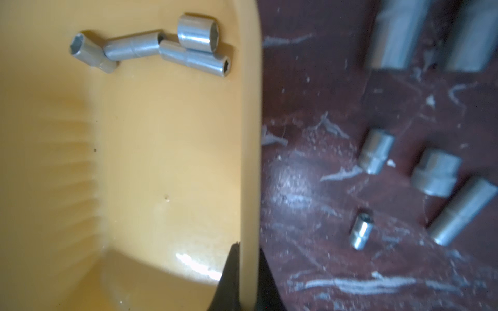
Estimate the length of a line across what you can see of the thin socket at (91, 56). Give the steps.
True size ≈ 1.4 cm
Edges: (86, 64), (99, 46)
Size in pixels = √((99 - 86)² + (64 - 46)²) = 22 px
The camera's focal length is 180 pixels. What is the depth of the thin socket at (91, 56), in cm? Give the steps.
Distance from the camera = focal length × true size / size in pixels = 180 × 1.4 / 22 = 11.5 cm
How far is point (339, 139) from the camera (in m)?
0.124
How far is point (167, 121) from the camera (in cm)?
12.7
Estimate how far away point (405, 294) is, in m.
0.154
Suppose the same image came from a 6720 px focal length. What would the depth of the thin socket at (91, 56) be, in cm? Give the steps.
Distance from the camera = focal length × true size / size in pixels = 6720 × 1.4 / 22 = 427.6 cm
